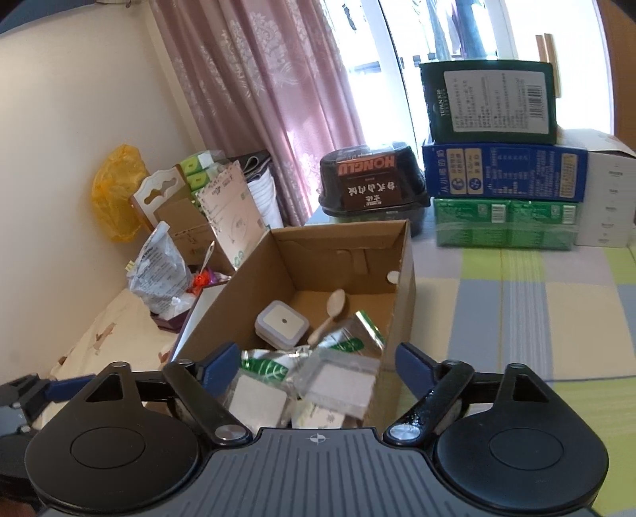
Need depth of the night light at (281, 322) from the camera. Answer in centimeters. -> 40.6 cm from the camera.
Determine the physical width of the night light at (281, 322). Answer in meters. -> Close to 0.067 m.
